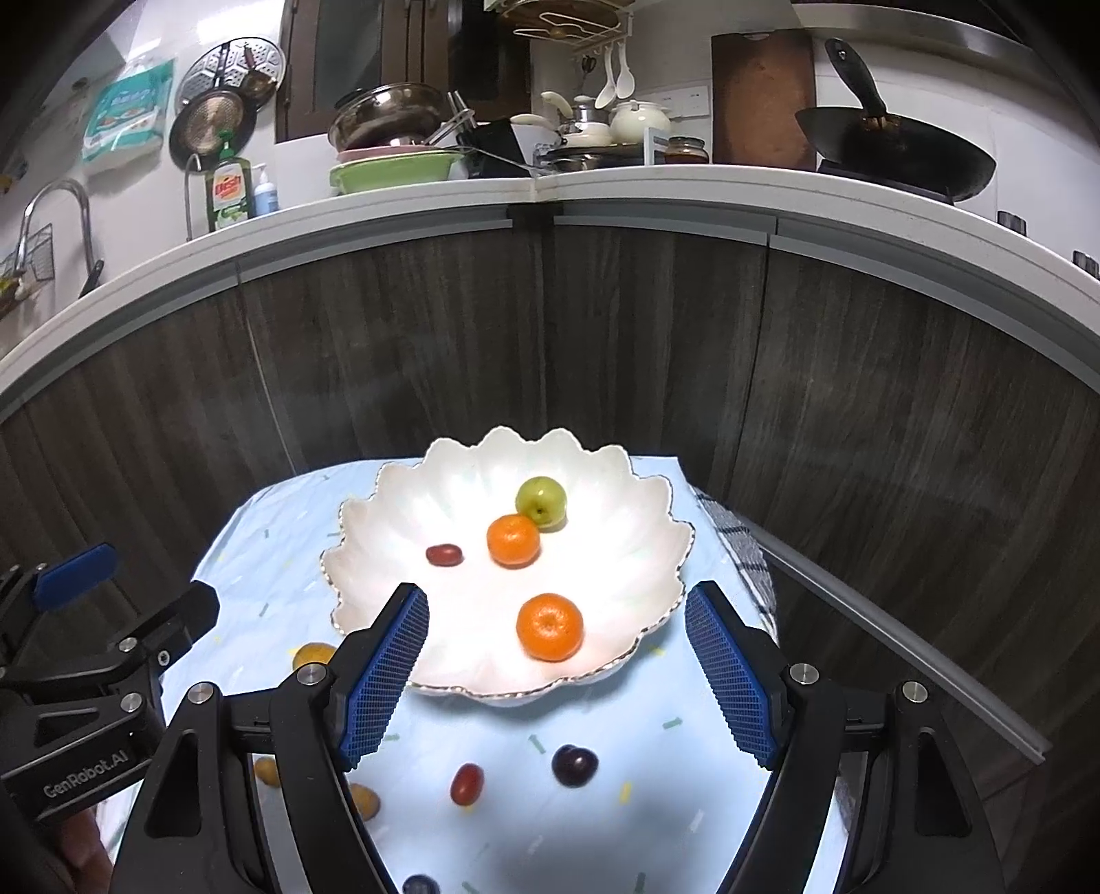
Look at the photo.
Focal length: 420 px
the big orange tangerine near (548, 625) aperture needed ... 4.5 cm.
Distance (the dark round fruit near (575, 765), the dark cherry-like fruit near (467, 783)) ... 6.6 cm.
